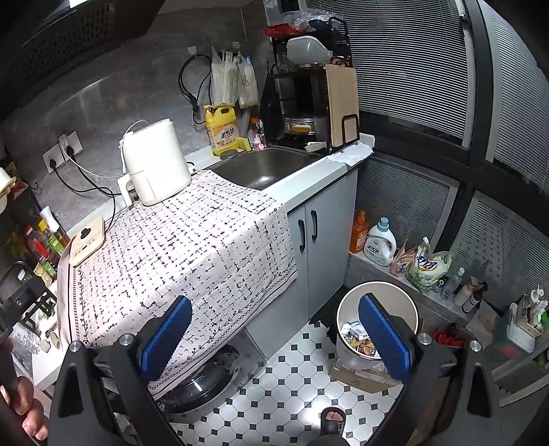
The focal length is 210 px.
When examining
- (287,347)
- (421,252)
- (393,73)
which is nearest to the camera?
(393,73)

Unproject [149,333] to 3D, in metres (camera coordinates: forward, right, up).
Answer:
(0.075, -0.056, -0.044)

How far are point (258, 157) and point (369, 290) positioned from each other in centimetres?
69.4

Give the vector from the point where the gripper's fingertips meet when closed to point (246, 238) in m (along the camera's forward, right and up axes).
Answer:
(0.354, -0.065, 0.027)

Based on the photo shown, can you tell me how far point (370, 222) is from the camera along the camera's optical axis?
1.029 meters

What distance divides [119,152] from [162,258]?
1.831 feet

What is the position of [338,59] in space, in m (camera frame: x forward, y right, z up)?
(0.537, 0.229, 0.631)

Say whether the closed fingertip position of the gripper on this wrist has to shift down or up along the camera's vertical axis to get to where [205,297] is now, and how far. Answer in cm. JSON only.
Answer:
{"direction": "down", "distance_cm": 10.9}

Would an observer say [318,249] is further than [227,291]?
Yes

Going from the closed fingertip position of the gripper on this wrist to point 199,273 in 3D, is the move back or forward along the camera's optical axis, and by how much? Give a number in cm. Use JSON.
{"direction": "forward", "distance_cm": 29.6}

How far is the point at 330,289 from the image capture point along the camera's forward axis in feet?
3.730

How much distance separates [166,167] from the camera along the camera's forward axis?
1.944 feet

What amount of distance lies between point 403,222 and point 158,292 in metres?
1.007

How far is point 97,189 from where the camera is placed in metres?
0.583

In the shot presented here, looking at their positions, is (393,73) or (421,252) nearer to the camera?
(393,73)

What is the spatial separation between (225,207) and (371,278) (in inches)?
35.26

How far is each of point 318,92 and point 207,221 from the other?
82.5cm

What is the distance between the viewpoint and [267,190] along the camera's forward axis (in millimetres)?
580

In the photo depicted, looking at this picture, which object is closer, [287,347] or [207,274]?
[207,274]

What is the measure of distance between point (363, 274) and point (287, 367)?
676mm

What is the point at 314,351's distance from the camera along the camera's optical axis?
106.3 cm

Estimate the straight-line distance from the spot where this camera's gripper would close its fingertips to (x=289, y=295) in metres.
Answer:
0.707

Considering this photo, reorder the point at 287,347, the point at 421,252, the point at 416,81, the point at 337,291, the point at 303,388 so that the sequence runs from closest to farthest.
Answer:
the point at 416,81 → the point at 421,252 → the point at 303,388 → the point at 287,347 → the point at 337,291

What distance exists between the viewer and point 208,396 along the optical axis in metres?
0.657

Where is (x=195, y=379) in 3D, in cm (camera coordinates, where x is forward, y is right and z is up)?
(64.8, -31.4, -57.1)

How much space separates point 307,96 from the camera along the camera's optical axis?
0.875 meters

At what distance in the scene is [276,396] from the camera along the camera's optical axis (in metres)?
0.887
